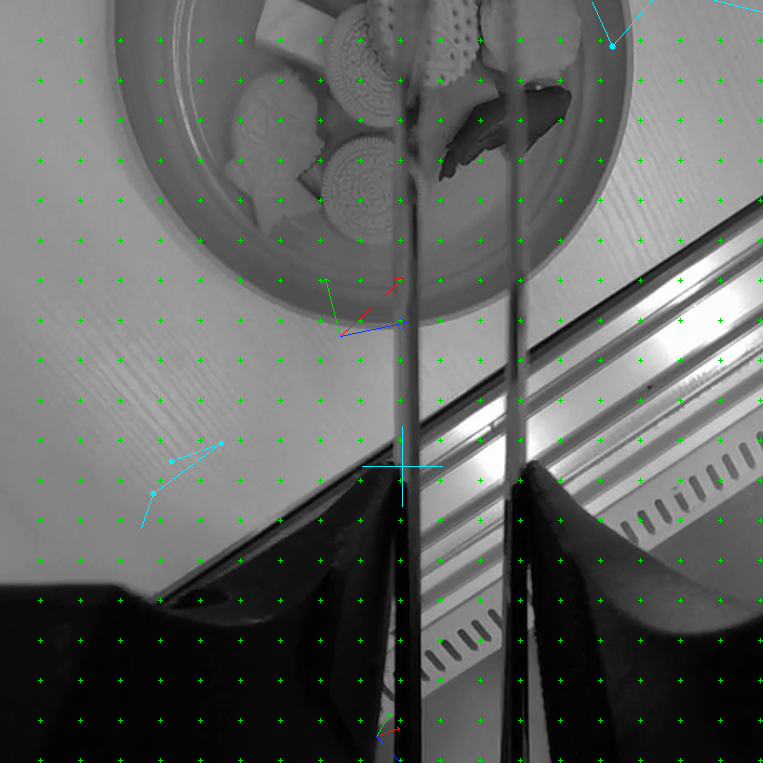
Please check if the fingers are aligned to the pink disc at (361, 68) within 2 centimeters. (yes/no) No
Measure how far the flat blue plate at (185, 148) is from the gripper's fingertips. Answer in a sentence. Measured from the fingertips, the flat blue plate at (185, 148) is 18.8 centimeters away.
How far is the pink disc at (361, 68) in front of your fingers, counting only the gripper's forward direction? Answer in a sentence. The approach depth from the fingertips to the pink disc at (361, 68) is about 17.3 centimeters.
